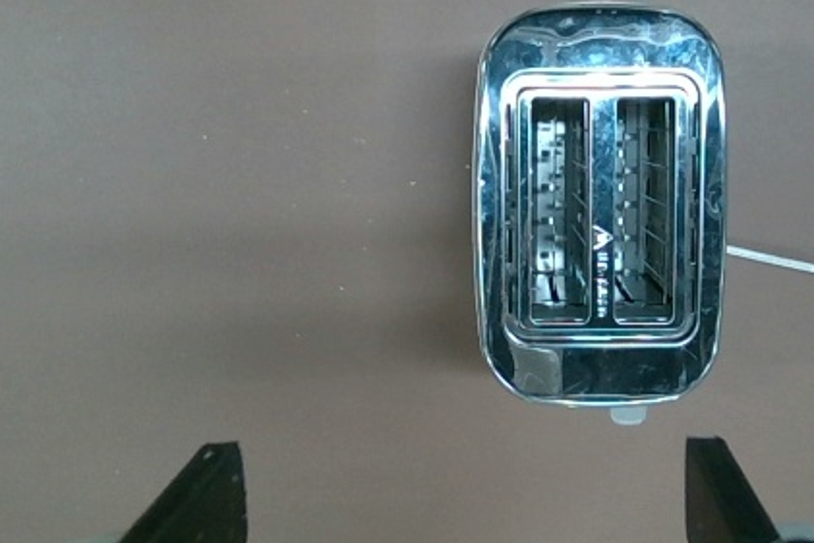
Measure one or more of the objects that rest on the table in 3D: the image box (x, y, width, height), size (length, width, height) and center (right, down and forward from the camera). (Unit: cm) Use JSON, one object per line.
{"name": "silver toaster", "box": [472, 4, 255, 417], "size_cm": [24.6, 15.1, 18.5], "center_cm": [12.9, -5.3, 53.0]}

